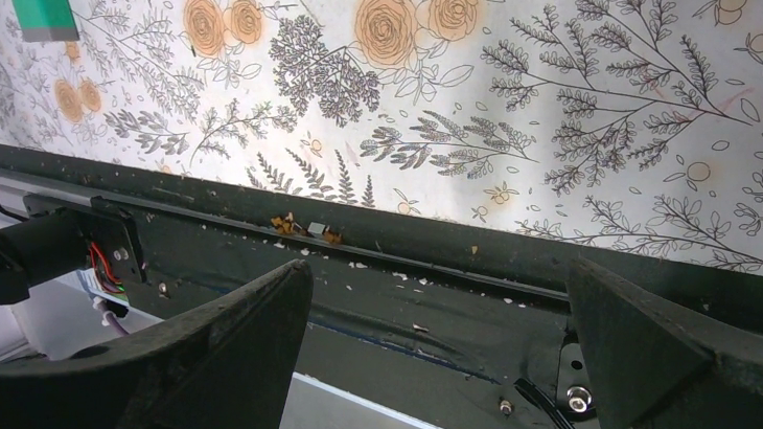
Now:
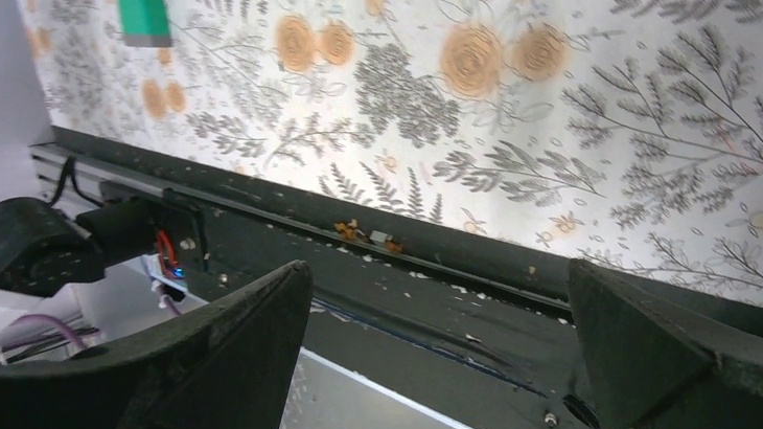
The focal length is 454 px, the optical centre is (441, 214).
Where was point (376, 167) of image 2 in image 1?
[302, 153]
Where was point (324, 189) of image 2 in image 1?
[253, 182]
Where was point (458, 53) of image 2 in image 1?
[371, 19]
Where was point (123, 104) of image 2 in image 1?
[38, 108]
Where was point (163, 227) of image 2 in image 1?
[94, 238]
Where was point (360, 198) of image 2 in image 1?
[289, 187]
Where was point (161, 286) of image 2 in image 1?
[102, 302]
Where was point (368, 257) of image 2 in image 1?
[305, 251]
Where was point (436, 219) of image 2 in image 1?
[368, 202]
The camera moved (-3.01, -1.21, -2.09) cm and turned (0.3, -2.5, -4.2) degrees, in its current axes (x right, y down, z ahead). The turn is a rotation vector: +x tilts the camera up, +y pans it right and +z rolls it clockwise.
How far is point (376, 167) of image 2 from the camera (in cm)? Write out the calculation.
In image 1: (302, 153)
Lens distortion: small
Corrected for the turn = (302, 153) rotated by (-0.3, 2.5, 4.2) degrees = (328, 147)
Parallax in x = 328 - 376 = -48 px
Pixels from centre = 328 - 441 = -113 px
Depth = (focal length × move right - pixels from centre × move ahead) / parallax = (454 × (-3.01) - (-113) × (-2.09)) / (-48) = (-1366.54 - 236.17) / (-48) = -1602.71 / (-48) = 33.4 cm
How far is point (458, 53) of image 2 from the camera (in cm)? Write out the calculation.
In image 1: (371, 19)
Lens distortion: small
Corrected for the turn = (371, 19) rotated by (-0.3, 2.5, 4.2) degrees = (406, 19)
Parallax in x = 406 - 458 = -52 px
Pixels from centre = 406 - 441 = -35 px
Depth = (focal length × move right - pixels from centre × move ahead) / parallax = (454 × (-3.01) - (-35) × (-2.09)) / (-52) = (-1366.54 - 73.15) / (-52) = -1439.69 / (-52) = 27.7 cm
